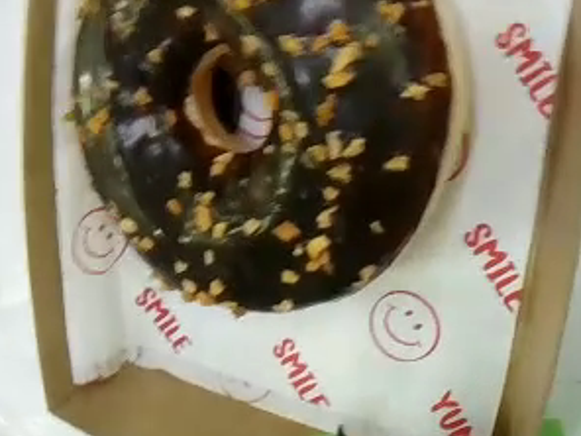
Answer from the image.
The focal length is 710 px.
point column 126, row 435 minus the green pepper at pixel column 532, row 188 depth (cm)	Can't see any green pepper
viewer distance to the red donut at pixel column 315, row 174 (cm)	Red donut not visible
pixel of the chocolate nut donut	column 262, row 85
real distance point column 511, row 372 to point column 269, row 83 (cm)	8.1
